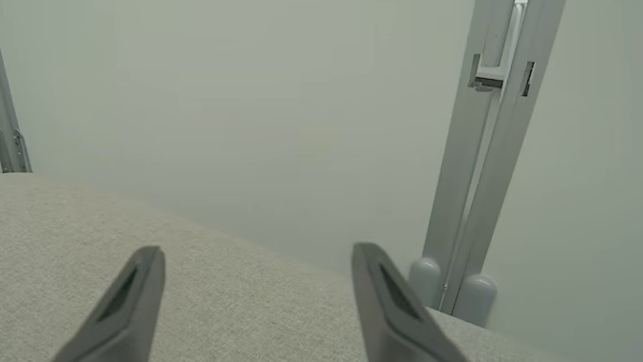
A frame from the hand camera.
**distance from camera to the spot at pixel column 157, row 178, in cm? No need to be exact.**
85 cm

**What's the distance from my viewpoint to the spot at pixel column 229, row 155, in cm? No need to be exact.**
75 cm

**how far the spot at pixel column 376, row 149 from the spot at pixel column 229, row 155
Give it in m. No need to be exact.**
0.25 m

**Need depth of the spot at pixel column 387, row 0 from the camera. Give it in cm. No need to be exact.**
56 cm

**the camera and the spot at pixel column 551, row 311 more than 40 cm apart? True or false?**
true

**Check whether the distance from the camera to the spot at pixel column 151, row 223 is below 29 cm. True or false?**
false

